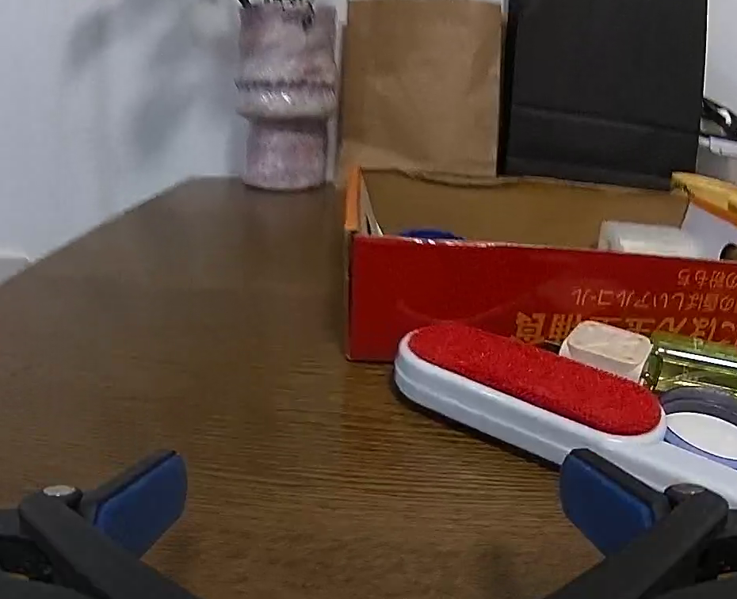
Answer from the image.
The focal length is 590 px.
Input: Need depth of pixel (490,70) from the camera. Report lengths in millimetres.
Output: ~692 millimetres
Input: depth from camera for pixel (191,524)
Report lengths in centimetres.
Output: ~19.7 centimetres
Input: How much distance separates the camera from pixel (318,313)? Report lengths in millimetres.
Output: ~378 millimetres
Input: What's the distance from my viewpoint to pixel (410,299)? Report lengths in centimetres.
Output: ~30.5 centimetres
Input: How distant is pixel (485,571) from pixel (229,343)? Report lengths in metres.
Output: ~0.203 metres
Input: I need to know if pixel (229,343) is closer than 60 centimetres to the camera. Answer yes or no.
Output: yes
